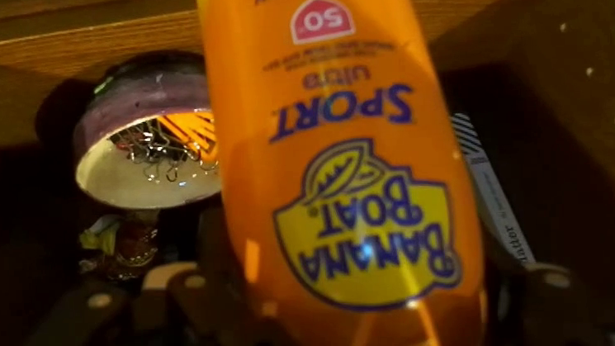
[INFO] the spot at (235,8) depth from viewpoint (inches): 6.0
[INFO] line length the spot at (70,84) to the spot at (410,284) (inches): 9.9
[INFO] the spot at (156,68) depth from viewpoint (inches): 11.9
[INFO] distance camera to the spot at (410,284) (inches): 5.0
